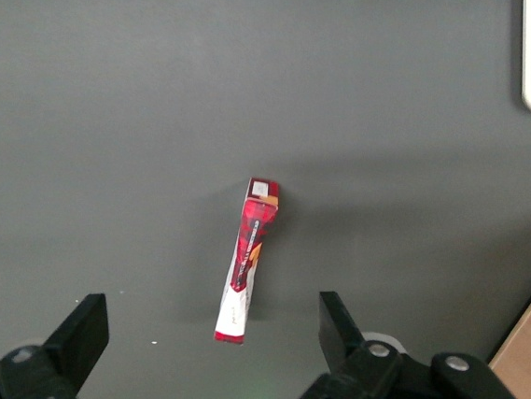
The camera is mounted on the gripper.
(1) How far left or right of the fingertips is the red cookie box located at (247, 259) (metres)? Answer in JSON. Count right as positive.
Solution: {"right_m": 0.027}
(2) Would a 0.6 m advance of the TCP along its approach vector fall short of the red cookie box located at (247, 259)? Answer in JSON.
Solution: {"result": false}
